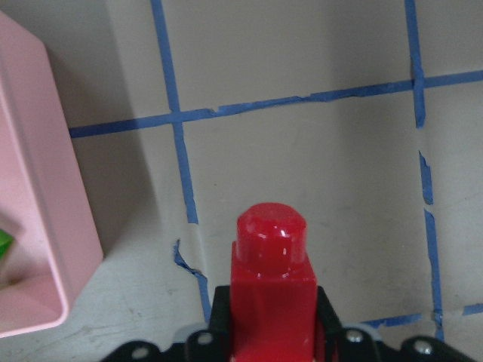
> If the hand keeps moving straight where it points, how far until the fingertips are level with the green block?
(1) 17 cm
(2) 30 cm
(1) 17 cm
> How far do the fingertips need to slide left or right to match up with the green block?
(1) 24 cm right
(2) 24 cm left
(2) 24 cm left
